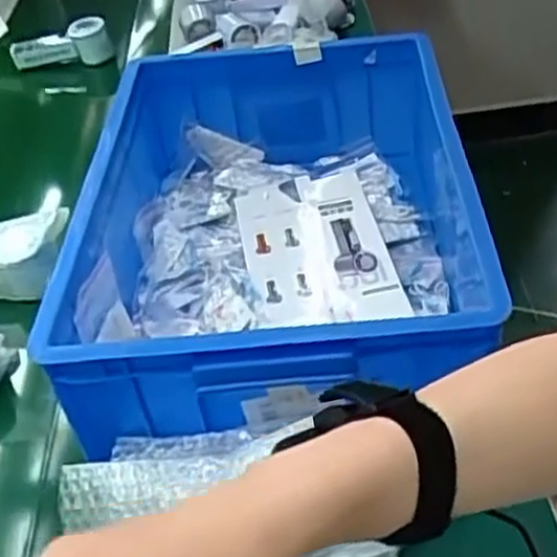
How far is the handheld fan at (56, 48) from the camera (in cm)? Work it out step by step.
Edges: (16, 68), (109, 34)
True span: about 15.9 cm
Apparent span = sqrt((109 - 16)^2 + (68 - 34)^2) = 99 px
Focal length: about 800 px
Distance = focal length * true span / apparent span = 800 * 15.9 / 99 = 128.5 cm
